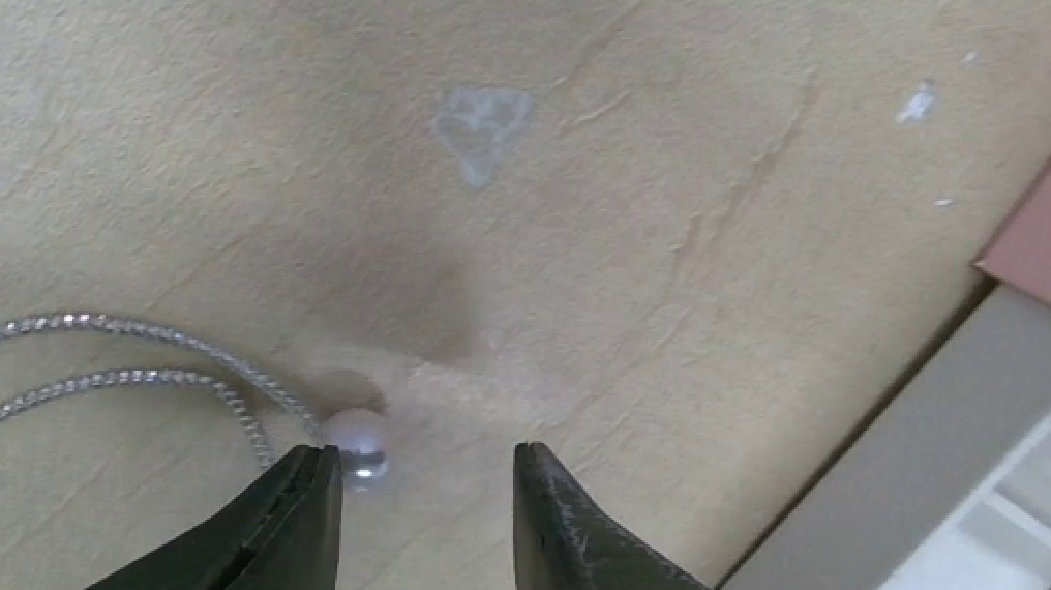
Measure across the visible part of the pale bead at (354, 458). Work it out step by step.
True size ≈ 1.5 cm
Opposite edges: (354, 410), (354, 485)
Size in the image = 485 − 410 = 75 px
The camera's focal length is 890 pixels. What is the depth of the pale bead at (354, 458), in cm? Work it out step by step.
Depth = focal length × true size ÷ size in the image = 890 × 1.5 ÷ 75 = 17.8 cm
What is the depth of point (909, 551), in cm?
17.1
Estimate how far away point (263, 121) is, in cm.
13.9
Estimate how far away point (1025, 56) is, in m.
0.168
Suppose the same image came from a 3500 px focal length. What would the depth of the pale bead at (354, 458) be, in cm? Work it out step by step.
Depth = focal length × true size ÷ size in the image = 3500 × 1.5 ÷ 75 = 70.0 cm
